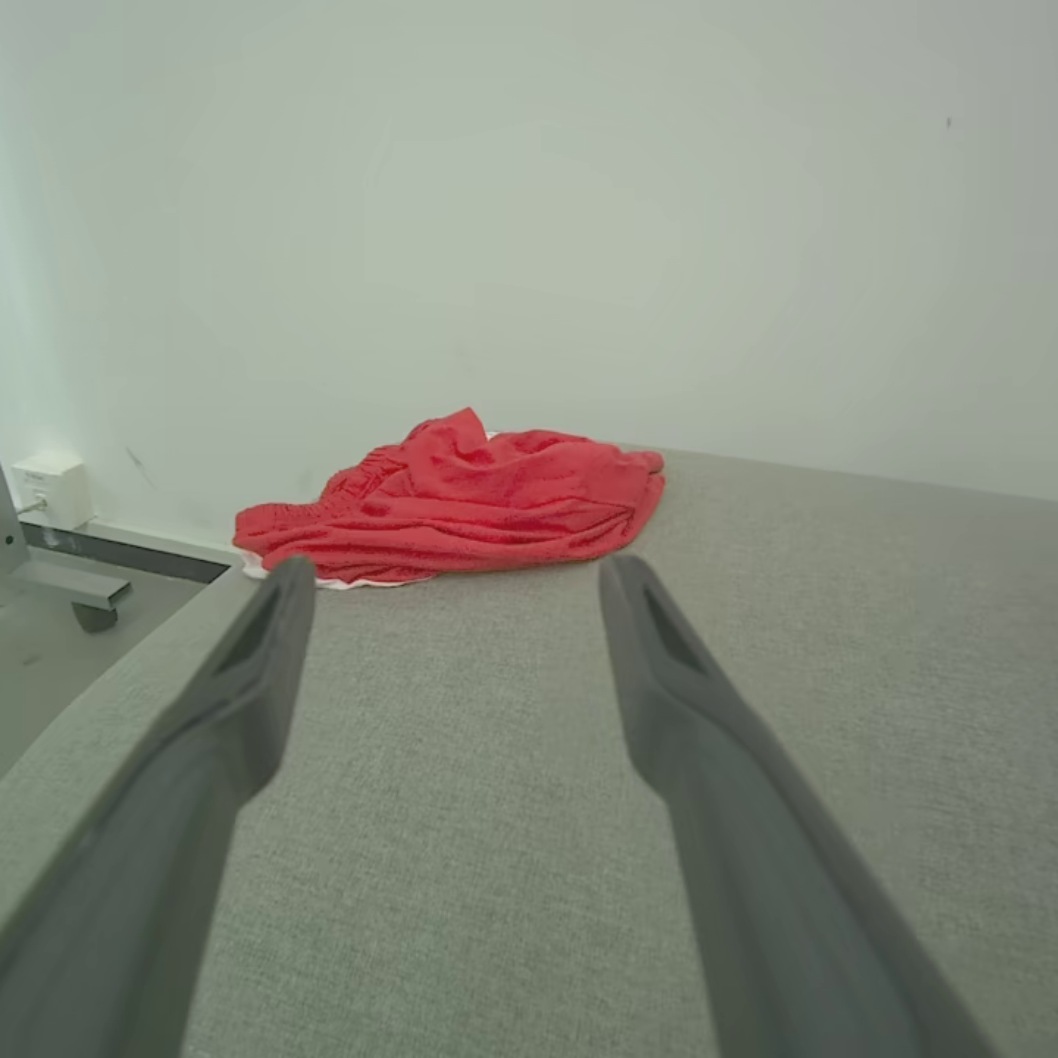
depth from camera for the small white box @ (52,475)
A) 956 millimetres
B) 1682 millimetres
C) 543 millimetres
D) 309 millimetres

A

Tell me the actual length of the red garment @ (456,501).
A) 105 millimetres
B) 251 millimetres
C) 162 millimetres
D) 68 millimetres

B

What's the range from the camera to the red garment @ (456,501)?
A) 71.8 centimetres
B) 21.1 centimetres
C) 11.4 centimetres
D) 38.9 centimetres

D

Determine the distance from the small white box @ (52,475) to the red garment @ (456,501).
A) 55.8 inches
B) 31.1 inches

B

